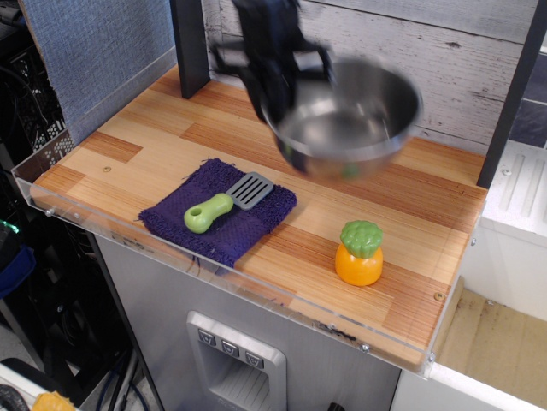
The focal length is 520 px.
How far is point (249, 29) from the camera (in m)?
0.382
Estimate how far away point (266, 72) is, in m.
0.410
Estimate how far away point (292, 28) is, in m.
0.402
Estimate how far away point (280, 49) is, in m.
0.391
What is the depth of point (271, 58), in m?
0.391
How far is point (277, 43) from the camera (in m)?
0.384
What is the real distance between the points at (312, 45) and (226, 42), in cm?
7.4
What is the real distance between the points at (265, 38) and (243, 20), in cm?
2.0
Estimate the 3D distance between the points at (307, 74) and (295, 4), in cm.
5.5
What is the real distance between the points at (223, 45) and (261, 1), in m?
0.067
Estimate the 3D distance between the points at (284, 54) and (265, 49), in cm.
1.5
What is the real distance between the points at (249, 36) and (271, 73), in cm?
3.5
